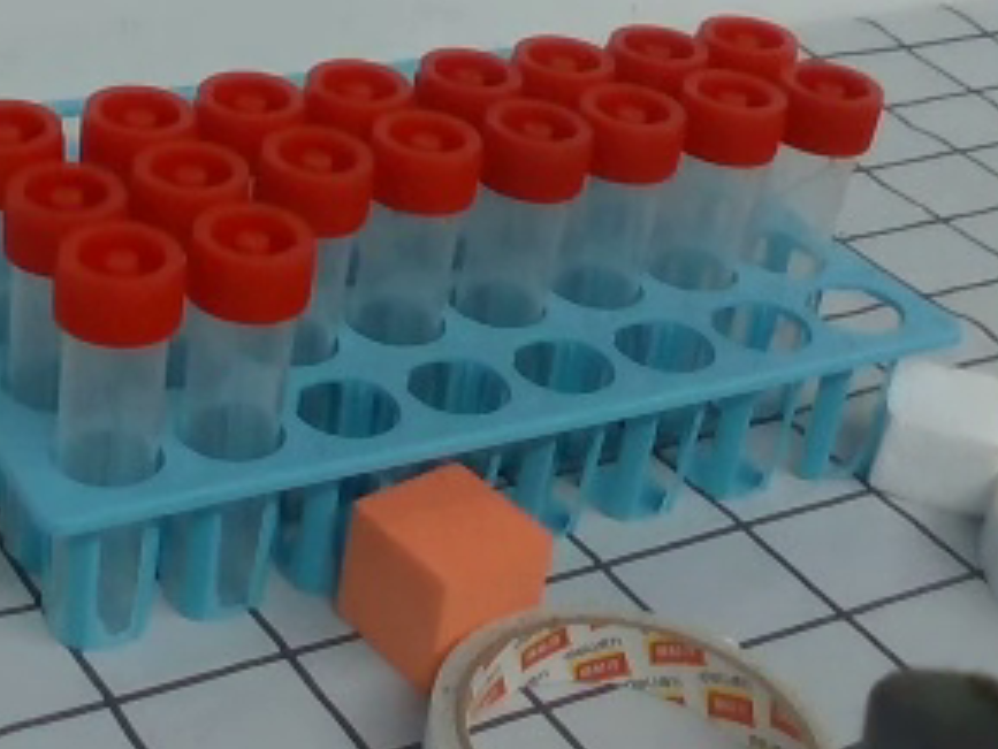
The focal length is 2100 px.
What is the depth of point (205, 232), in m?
0.467
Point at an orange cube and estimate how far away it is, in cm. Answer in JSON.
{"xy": [440, 557], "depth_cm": 49.1}
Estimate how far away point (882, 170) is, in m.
0.782
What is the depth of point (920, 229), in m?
0.742
